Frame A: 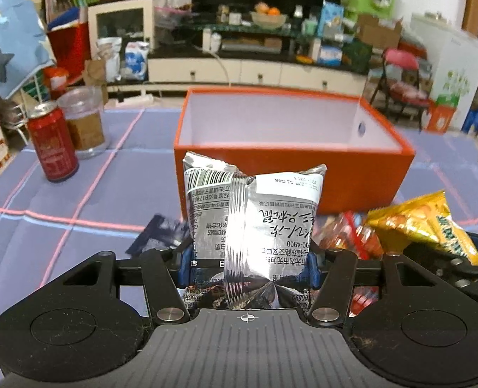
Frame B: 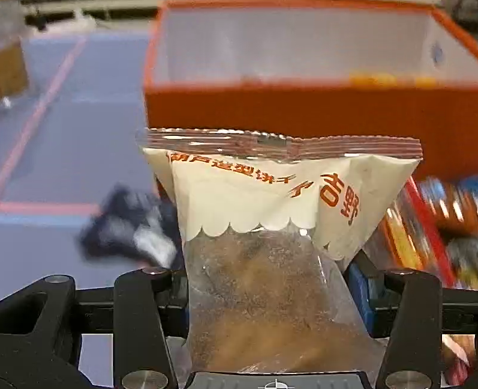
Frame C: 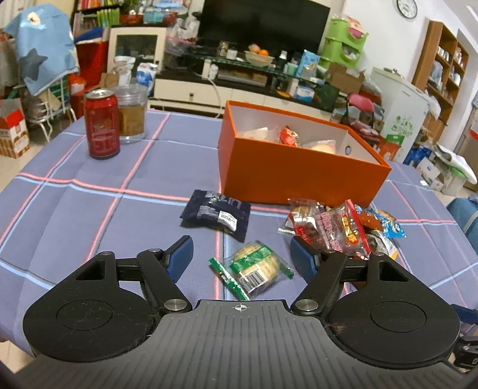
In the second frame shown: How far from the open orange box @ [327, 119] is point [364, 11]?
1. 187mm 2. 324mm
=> 1. 187mm
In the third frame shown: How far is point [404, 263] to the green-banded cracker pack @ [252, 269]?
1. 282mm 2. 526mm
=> 1. 282mm
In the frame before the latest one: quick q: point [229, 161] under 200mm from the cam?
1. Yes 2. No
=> 1. Yes
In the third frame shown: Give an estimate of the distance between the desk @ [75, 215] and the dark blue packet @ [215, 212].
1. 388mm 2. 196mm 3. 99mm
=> 2. 196mm
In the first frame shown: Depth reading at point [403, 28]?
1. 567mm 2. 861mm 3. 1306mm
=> 3. 1306mm
